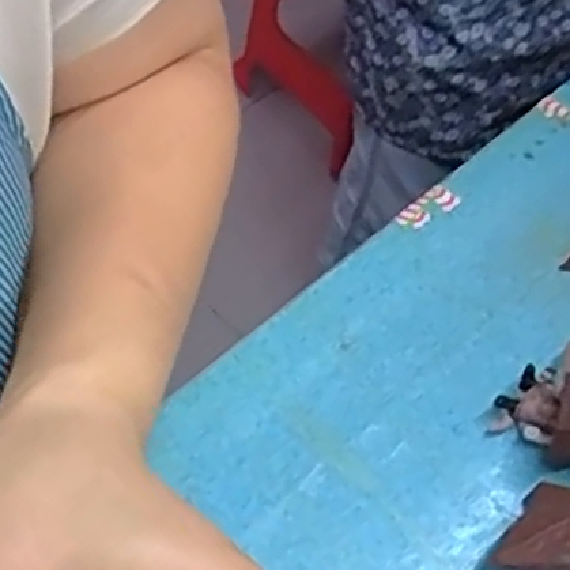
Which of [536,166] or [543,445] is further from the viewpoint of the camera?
[536,166]

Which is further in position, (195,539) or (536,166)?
(536,166)

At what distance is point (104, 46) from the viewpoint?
0.981 ft

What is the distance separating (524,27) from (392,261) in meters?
0.352

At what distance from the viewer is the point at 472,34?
2.954 feet

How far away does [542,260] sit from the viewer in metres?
0.711

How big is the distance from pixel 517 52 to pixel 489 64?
0.097 feet

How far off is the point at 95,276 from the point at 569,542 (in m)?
0.382

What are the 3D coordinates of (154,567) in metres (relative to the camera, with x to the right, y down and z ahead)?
(-0.025, 0.055, 0.174)

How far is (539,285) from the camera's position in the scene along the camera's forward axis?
27.32 inches

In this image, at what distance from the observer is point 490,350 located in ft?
2.149

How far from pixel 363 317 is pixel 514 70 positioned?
1.379ft

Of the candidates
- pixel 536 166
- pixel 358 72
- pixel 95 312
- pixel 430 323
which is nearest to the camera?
pixel 95 312

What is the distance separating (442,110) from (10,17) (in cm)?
79.4

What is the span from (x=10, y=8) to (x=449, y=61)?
29.27 inches

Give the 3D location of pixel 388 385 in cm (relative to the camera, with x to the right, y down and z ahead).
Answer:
(7.1, 7.0, 64.1)

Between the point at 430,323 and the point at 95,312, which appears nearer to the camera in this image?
the point at 95,312

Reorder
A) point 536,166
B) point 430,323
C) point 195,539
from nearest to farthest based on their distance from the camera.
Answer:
point 195,539
point 430,323
point 536,166

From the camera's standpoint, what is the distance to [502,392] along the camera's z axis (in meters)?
0.631

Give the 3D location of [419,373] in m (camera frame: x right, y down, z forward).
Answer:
(0.094, 0.062, 0.646)

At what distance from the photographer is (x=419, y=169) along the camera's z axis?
1.075m

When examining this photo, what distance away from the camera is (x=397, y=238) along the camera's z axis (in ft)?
2.338

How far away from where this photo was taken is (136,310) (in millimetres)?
257
